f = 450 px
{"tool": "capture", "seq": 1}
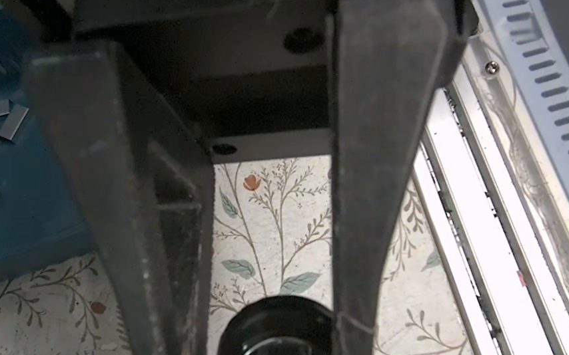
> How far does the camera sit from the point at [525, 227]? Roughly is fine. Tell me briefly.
Maybe 298 millimetres.
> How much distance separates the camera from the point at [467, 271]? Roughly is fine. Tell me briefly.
Close to 293 millimetres.
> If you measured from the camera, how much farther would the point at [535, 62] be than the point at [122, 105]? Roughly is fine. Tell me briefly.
Just about 254 millimetres.
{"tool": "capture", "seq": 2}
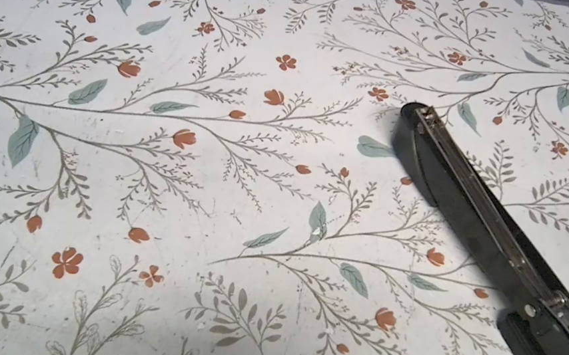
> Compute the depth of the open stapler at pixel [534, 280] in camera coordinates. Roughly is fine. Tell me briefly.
I'd estimate 237 millimetres.
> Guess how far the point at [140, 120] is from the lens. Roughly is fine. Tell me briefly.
Around 304 millimetres.
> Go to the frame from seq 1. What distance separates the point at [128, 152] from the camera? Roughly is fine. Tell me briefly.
Looks like 88 millimetres.
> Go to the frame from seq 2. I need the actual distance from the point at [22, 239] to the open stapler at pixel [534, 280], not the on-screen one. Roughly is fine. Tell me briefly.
Approximately 276 millimetres.
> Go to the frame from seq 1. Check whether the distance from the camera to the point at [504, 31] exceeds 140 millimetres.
yes
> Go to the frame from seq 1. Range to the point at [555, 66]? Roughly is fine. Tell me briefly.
That's 340 millimetres.
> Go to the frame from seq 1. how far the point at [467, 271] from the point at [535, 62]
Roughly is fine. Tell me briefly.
Looks like 156 millimetres.
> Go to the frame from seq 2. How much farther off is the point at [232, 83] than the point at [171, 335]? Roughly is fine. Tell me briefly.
The point at [232, 83] sits 121 millimetres further back.
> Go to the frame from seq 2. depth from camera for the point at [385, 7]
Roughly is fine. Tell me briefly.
Somewhere near 426 millimetres.
